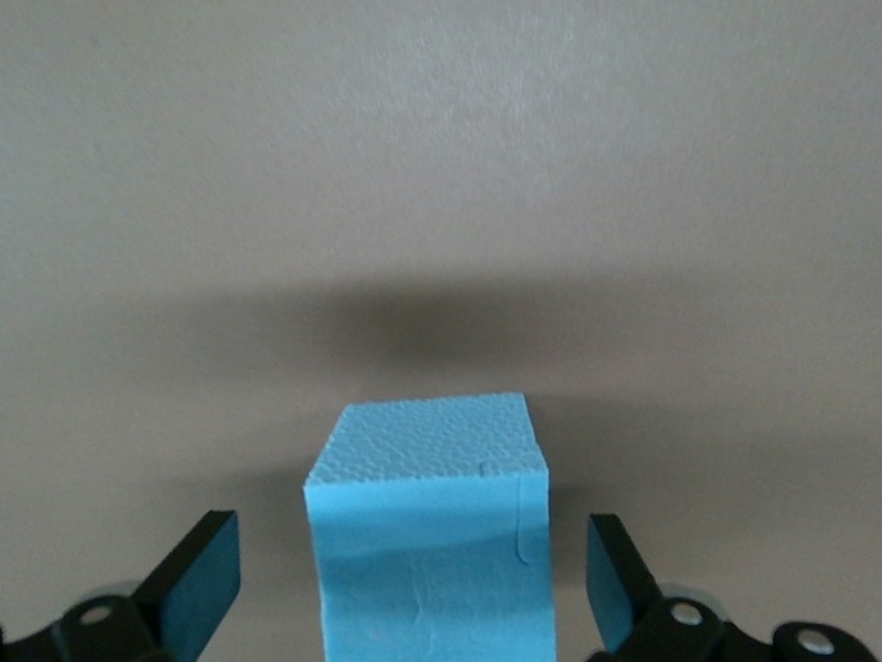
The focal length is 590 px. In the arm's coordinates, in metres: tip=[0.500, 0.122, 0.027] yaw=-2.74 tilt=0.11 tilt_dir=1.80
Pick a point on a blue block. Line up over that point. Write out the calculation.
Blue block: pixel (428, 532)
Where the gripper would land: (415, 525)
Error right in the picture ≈ 0.006 m
Error up in the picture ≈ 0.014 m
Picture right, in the arm's axes = (cos(yaw), sin(yaw)) = (cos(-2.74), sin(-2.74)) = (-0.920, -0.391)
Picture up, in the arm's axes = (-sin(yaw), cos(yaw)) = (0.391, -0.920)
Move = error right × picture right + error up × picture up = 0.006 × (-0.920, -0.391) + 0.014 × (0.391, -0.920) = (0.000, -0.015) m
Target = tip + move = (0.500, 0.122) + (0.000, -0.015) = (0.500, 0.107) m
Length of the move = √(0.000² + (-0.015)²) = 0.015 m
Lined up already (within 0.02 m)? 0.015 < 0.02, so yes
